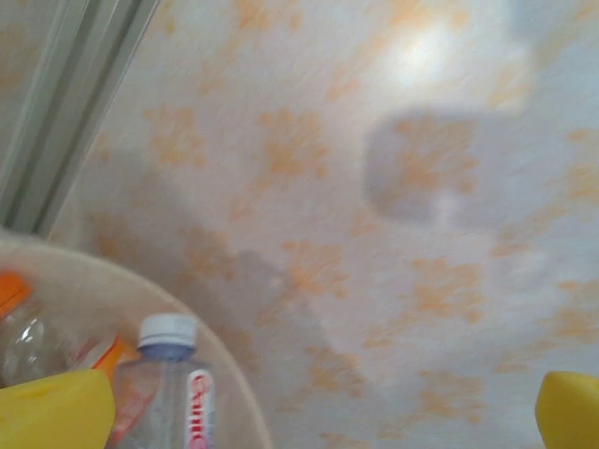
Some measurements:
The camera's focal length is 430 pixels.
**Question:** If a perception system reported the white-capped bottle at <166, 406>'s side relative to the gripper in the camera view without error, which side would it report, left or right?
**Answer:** left

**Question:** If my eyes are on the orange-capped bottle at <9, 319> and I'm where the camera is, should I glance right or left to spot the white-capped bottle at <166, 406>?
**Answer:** right

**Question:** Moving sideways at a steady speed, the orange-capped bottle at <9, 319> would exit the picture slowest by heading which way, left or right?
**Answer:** right

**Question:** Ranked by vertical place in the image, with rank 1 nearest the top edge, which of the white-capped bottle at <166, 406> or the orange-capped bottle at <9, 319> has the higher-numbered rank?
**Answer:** the white-capped bottle

